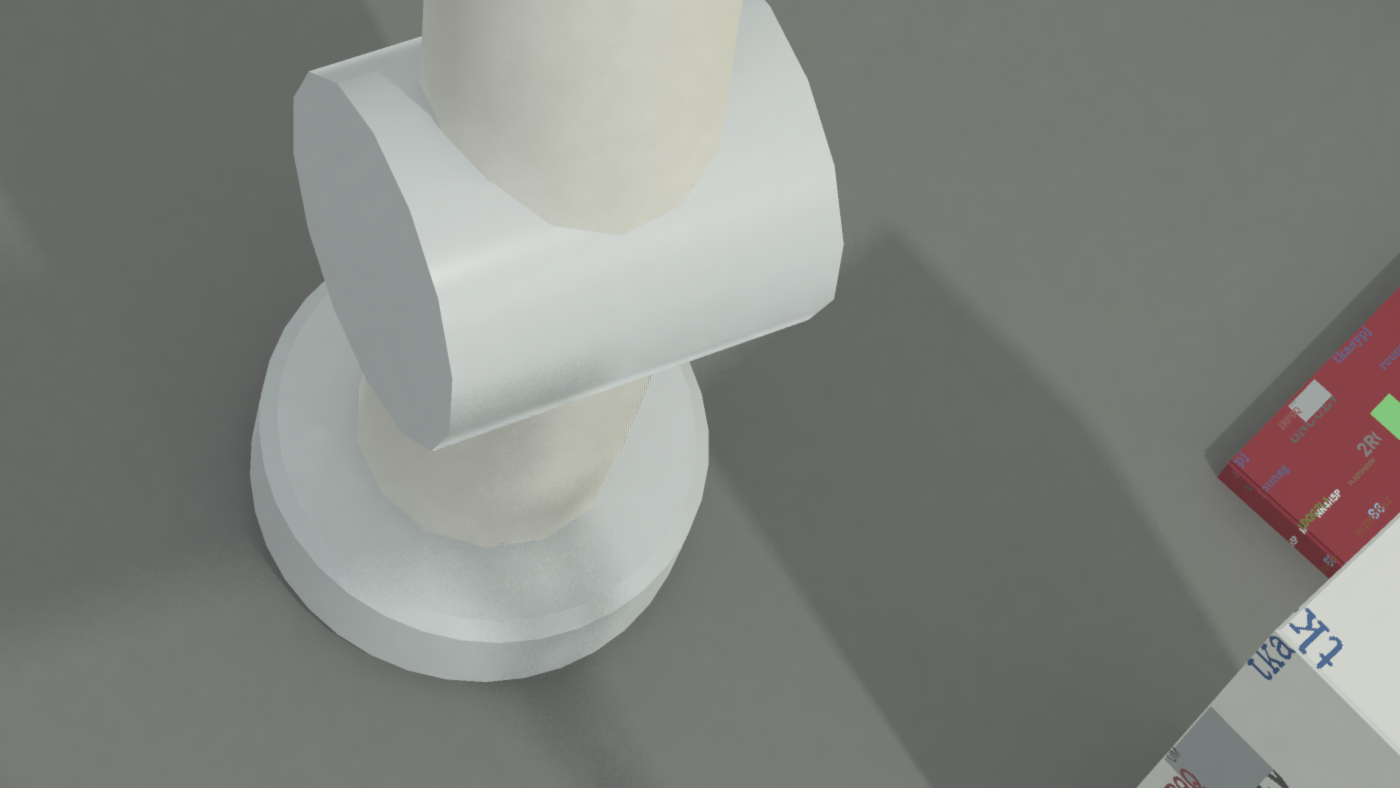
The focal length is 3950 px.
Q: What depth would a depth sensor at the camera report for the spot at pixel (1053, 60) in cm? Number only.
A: 107.6
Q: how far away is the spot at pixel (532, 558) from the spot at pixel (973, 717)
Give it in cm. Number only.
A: 12.4
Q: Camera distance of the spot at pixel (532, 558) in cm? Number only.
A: 94.9
